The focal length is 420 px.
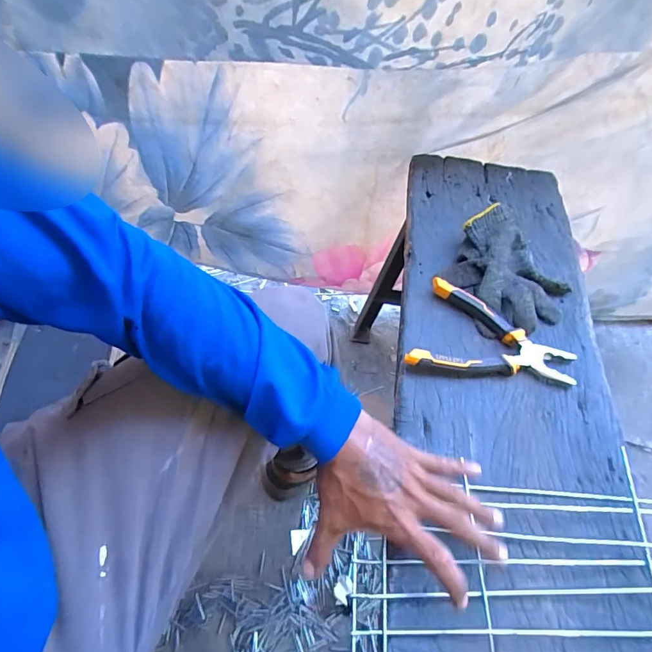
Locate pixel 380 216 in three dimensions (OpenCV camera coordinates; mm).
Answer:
(107, -223, 832)

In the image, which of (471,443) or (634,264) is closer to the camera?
(471,443)

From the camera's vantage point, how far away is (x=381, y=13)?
18.99 inches

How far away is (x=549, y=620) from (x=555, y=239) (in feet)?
1.656

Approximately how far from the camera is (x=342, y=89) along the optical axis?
556 mm

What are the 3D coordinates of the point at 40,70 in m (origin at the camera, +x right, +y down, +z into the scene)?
(-0.363, -0.325, 0.504)

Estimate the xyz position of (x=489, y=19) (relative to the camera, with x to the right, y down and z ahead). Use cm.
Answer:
(19.8, -37.7, 50.5)

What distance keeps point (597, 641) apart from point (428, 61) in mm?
651

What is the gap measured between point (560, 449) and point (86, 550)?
0.468 meters

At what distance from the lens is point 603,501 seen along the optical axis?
0.430 m

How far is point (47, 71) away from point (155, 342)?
0.448 m

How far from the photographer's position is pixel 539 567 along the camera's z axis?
40.3 centimetres

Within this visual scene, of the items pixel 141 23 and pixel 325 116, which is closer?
pixel 141 23

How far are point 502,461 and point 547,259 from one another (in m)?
0.329

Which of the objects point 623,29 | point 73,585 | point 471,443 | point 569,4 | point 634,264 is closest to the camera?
point 73,585

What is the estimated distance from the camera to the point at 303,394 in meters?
0.337

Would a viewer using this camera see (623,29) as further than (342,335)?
No

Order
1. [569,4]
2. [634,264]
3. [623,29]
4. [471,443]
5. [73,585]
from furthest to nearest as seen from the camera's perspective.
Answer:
[634,264]
[623,29]
[569,4]
[471,443]
[73,585]

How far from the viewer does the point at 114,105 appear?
0.537 metres

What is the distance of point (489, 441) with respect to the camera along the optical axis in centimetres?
46.1

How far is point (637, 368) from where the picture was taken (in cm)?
98.3

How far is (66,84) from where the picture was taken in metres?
0.514

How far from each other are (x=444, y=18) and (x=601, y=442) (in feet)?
1.704
